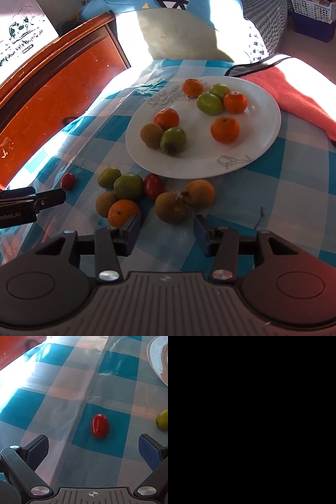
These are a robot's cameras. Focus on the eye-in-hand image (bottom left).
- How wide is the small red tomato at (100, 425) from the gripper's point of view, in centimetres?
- It measures about 2.0 centimetres.
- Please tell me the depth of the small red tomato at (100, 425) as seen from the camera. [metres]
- Depth: 0.187 metres.
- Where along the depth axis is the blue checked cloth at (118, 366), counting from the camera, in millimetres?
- Close to 268 millimetres.
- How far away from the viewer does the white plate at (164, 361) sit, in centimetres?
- 27.3 centimetres from the camera.
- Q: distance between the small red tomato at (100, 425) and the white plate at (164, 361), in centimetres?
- It's about 16.1 centimetres.
